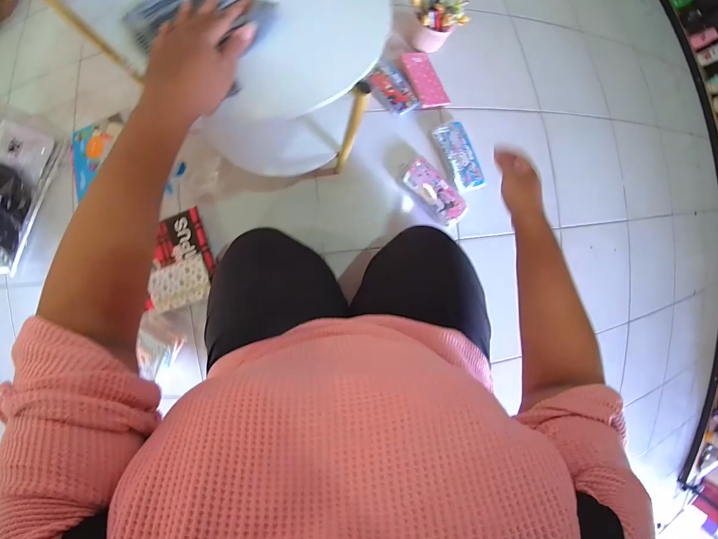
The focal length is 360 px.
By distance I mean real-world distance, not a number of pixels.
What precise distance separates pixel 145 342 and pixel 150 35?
0.60 m

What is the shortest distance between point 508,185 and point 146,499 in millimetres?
505

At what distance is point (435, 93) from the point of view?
2.421 feet

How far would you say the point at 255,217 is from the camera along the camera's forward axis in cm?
73.6

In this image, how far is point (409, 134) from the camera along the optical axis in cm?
74.8

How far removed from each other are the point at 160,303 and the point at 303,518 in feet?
2.08

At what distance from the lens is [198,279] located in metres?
0.68

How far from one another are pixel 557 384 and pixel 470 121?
646 mm

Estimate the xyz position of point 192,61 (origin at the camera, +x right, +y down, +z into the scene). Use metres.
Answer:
(-0.149, -0.195, 0.271)

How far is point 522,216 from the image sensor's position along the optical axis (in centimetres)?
44.4

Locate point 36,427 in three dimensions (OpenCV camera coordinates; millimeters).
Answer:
(-202, 110, 149)

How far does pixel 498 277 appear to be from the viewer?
0.82 meters

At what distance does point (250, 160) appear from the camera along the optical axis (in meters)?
0.64

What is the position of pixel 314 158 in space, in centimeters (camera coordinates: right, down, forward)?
(-7.9, -20.1, 63.6)

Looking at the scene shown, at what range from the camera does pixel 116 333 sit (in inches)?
10.37

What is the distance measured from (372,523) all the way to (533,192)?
427mm

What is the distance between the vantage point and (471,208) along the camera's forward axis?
2.584ft
